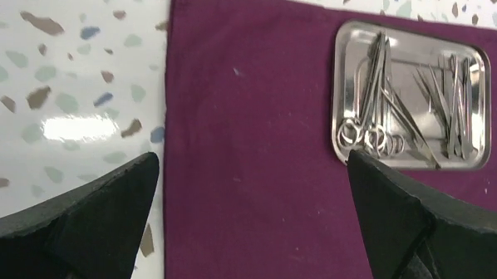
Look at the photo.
Prompt: how far to the tray at <414, 51> from the fingertips
Response: 32.6 centimeters

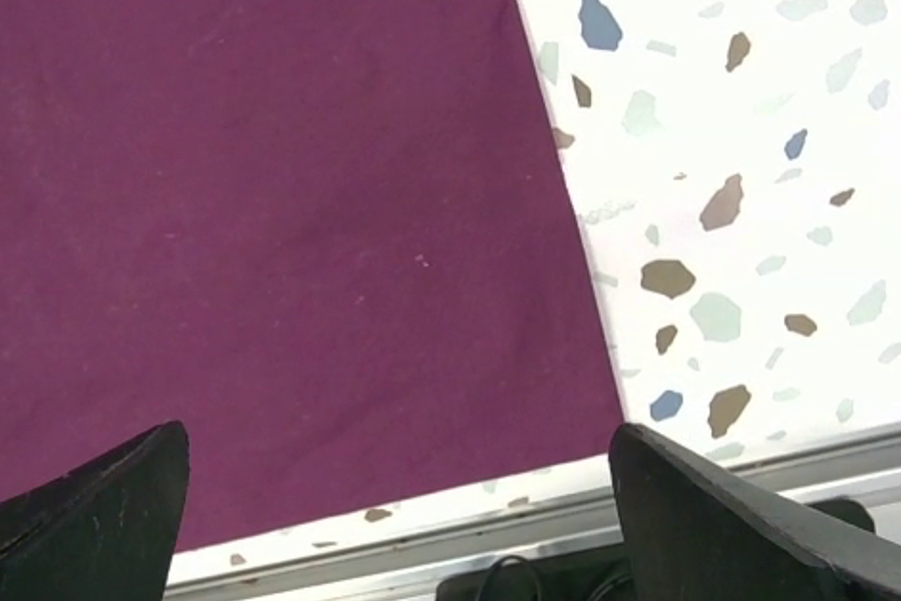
Prompt: how far to the purple cloth at <196, 154> from the fingertips
Response: 18.7 centimeters

